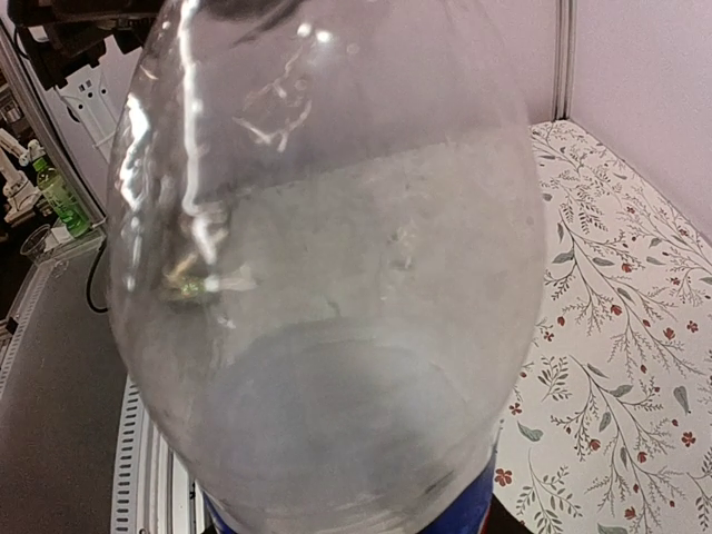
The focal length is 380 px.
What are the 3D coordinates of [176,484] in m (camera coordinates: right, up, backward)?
(-0.190, -0.231, -0.322)

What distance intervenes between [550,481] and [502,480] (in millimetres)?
45

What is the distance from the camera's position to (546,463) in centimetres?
28.0

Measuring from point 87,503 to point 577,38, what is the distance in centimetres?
108.1

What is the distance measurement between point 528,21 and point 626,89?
0.753 feet

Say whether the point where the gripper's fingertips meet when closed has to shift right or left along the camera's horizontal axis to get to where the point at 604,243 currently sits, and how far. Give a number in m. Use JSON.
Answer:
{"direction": "right", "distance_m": 0.332}

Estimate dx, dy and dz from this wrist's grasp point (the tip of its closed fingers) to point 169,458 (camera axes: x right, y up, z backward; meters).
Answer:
(-0.207, -0.160, -0.250)

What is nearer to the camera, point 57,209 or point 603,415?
point 603,415

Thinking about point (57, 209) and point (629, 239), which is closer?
point (629, 239)

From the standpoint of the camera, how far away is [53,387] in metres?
0.436

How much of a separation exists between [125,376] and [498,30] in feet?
2.773

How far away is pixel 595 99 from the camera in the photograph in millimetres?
592

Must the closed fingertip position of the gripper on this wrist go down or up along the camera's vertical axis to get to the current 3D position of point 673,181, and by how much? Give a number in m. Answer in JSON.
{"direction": "up", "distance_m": 0.188}

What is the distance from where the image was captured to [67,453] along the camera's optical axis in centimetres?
35.6

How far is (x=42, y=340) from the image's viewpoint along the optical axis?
51.1 centimetres

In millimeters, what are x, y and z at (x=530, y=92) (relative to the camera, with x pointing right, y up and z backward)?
(366, 364, -690)

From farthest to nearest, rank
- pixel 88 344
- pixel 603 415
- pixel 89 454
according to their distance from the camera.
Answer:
pixel 88 344, pixel 89 454, pixel 603 415

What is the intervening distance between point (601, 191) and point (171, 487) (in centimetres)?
70.4

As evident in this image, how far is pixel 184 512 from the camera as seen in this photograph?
0.982ft

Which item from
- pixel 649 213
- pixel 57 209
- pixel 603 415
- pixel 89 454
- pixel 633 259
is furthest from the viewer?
pixel 57 209

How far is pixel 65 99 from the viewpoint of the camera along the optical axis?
1.078 ft

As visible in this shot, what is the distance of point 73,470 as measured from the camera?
0.339 metres

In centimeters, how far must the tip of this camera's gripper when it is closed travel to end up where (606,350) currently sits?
36.2

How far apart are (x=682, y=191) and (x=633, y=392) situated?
37.5 cm

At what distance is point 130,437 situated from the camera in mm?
366

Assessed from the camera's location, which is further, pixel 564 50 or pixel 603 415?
pixel 564 50

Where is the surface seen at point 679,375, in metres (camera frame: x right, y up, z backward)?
(0.344, -0.118, -0.291)
